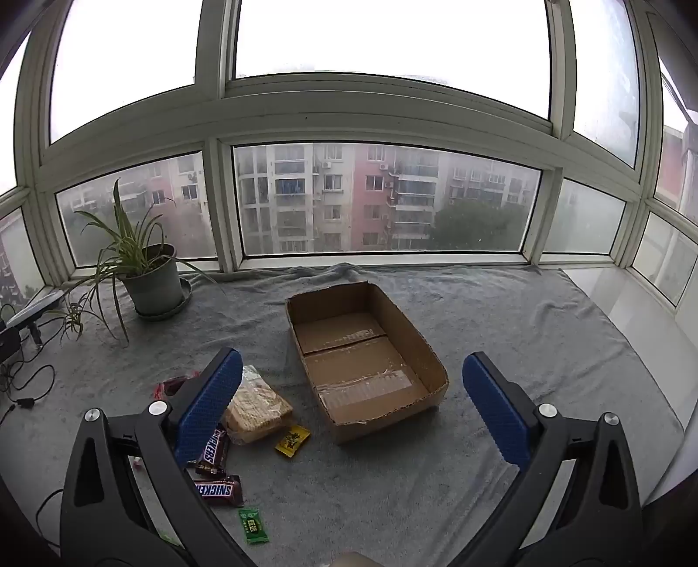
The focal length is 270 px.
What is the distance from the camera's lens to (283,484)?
23.9 cm

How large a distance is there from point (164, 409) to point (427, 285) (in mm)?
601

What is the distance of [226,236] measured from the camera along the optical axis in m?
0.57

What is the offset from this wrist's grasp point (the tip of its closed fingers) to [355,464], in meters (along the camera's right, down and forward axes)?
(0.006, 0.193, 0.140)

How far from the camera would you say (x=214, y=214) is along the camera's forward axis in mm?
521

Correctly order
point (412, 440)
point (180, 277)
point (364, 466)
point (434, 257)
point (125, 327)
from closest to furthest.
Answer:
point (364, 466) → point (412, 440) → point (125, 327) → point (180, 277) → point (434, 257)

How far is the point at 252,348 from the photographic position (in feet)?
1.40

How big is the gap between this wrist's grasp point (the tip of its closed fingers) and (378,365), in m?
0.30

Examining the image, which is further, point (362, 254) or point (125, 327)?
point (362, 254)

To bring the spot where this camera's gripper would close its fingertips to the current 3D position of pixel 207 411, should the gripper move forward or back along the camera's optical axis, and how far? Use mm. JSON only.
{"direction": "back", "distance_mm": 53}

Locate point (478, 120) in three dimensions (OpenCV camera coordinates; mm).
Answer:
(275, -335, 460)

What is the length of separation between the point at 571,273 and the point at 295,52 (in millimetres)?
1043

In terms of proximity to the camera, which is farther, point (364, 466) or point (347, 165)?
point (347, 165)

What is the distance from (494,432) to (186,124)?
617 millimetres

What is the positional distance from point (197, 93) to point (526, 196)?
878 millimetres

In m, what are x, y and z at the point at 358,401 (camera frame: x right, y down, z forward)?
(0.011, 0.175, 0.348)

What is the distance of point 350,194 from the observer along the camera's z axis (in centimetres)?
60.5

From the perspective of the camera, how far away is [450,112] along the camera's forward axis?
450 mm

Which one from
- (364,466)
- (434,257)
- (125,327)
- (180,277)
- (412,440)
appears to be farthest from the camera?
(434,257)

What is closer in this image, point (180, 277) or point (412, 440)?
point (412, 440)

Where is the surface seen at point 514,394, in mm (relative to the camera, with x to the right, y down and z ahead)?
(58, 42, 75)

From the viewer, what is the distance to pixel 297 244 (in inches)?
25.79

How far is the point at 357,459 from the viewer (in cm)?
27.6

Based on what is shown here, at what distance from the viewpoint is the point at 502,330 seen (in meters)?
0.48

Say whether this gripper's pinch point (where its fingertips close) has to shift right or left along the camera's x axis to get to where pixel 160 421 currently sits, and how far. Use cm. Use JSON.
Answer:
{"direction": "left", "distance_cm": 5.9}

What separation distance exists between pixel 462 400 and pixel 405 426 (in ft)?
0.33

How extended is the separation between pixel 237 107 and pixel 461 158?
519mm
